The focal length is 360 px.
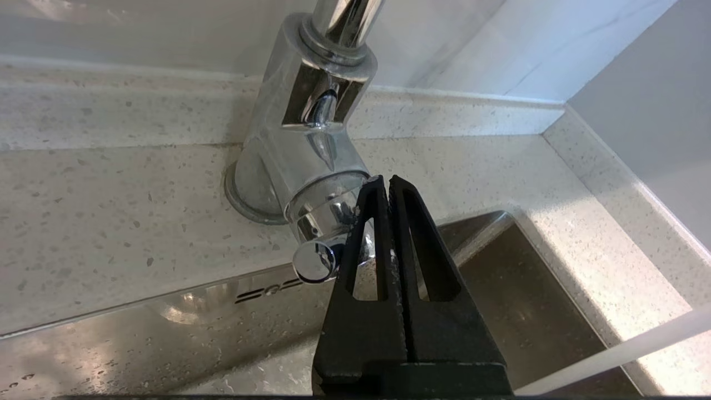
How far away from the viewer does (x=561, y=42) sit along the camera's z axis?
34.9 cm

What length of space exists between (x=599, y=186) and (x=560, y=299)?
189mm

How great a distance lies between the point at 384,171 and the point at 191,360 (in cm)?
21.2

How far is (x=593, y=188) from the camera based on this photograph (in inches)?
17.74

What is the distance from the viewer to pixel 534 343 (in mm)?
362

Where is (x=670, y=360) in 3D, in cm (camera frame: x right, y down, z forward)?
(27.2, 13.4, 31.0)

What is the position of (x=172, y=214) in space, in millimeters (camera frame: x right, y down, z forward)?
(-100, 6, 200)

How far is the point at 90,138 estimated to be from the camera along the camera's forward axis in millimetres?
196

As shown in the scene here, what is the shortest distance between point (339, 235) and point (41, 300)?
0.420ft

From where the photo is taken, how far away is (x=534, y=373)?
0.362 m

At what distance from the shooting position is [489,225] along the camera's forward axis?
0.383 metres

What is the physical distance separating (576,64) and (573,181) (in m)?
0.141

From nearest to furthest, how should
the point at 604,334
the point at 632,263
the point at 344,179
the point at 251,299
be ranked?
the point at 344,179 < the point at 251,299 < the point at 604,334 < the point at 632,263

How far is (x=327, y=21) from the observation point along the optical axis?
15.1 centimetres

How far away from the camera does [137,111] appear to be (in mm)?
202

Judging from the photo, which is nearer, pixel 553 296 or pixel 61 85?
pixel 61 85

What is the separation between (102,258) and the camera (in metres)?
0.171

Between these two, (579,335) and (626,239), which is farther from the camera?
(626,239)

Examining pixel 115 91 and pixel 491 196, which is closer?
pixel 115 91

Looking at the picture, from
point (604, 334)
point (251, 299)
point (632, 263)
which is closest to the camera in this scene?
point (251, 299)

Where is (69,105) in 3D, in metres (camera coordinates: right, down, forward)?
(-0.144, -0.050, 0.184)

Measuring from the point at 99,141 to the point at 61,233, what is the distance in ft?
0.187

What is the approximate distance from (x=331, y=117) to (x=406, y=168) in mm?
167
